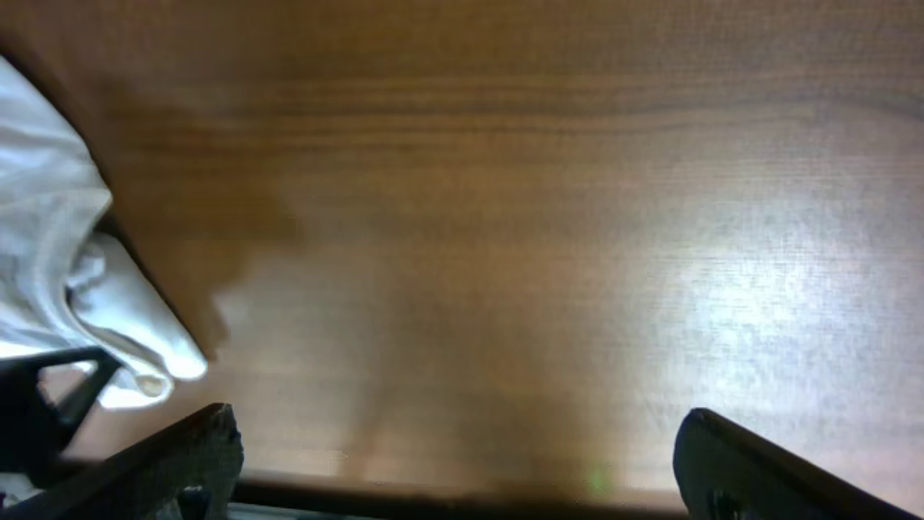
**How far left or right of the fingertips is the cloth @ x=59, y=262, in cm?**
Close to 25.3 cm to the left.

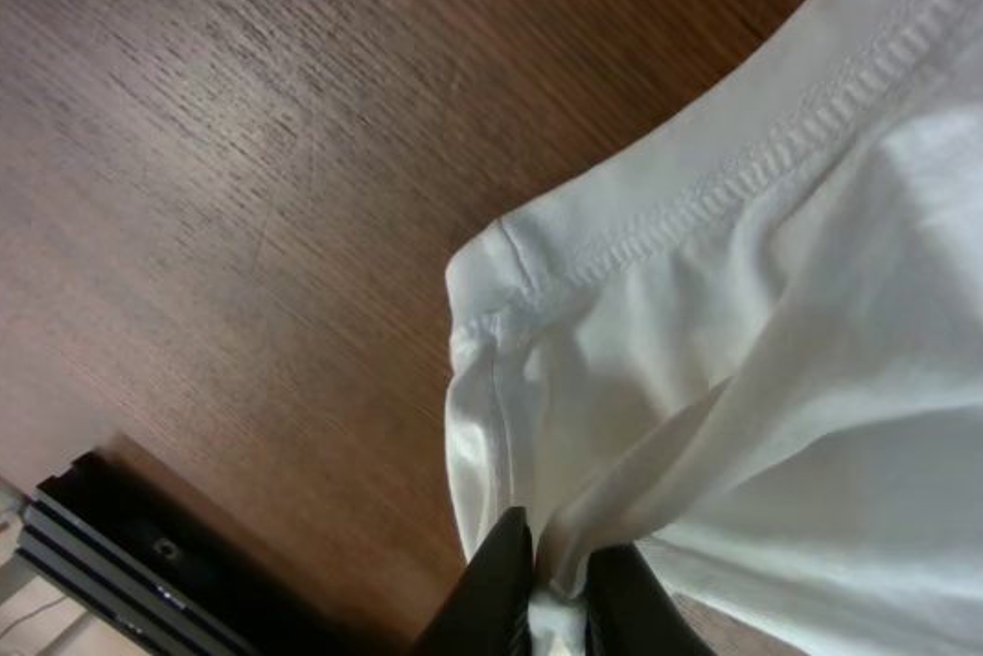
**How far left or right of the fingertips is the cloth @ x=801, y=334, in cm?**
Close to 5.2 cm to the right.

